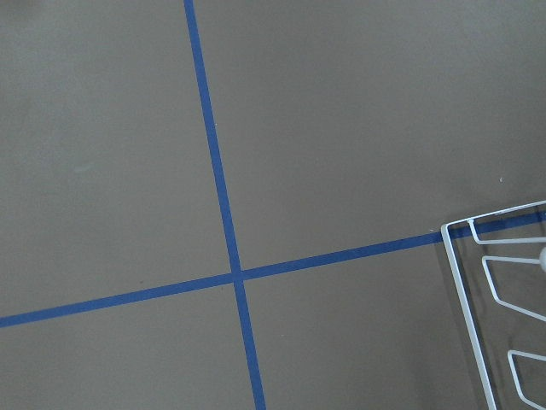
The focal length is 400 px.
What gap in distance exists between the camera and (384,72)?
42.0cm

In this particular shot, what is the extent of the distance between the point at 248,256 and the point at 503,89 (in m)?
0.316

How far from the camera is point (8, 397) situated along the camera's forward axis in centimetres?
40.5

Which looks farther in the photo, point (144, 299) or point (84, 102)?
point (84, 102)

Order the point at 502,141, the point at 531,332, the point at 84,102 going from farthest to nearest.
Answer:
the point at 84,102 > the point at 502,141 > the point at 531,332

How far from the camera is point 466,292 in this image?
1.270 ft

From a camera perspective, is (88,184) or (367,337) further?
(88,184)

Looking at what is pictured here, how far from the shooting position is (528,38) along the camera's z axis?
414mm

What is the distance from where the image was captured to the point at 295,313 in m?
0.396

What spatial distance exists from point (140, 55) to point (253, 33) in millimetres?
129

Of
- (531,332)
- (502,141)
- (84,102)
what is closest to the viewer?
(531,332)

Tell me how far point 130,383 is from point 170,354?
0.050m

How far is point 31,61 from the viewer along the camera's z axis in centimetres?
44.9

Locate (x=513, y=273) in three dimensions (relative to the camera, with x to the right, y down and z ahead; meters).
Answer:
(0.235, 0.066, 0.386)

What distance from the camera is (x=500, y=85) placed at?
1.346ft

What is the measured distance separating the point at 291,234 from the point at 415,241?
0.125 metres

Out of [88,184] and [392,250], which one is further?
[88,184]

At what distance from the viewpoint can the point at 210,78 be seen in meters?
0.433

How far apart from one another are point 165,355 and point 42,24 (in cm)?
39.7

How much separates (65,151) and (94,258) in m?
0.122

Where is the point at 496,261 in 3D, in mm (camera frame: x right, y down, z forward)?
(220, 54, 389)

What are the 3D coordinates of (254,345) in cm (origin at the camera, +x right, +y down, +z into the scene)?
(-1.8, 13.9, 39.5)

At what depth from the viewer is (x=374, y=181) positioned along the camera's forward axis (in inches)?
16.02
